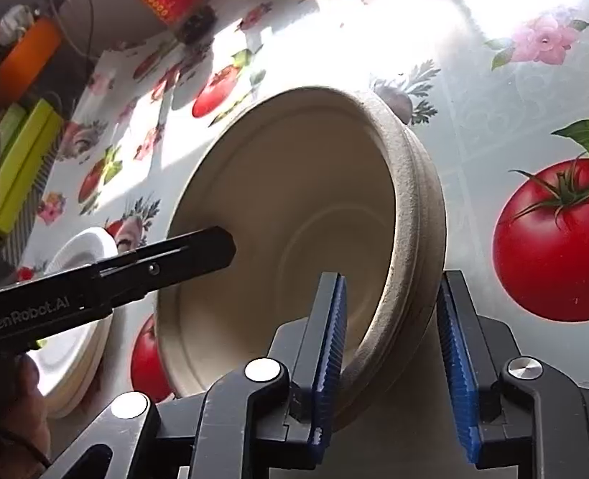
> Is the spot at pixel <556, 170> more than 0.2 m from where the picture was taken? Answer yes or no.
no
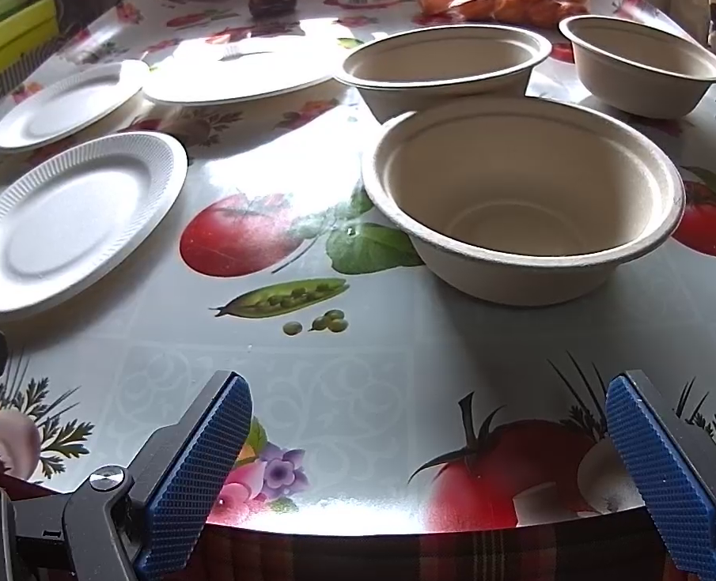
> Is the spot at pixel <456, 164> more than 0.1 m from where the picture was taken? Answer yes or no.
yes
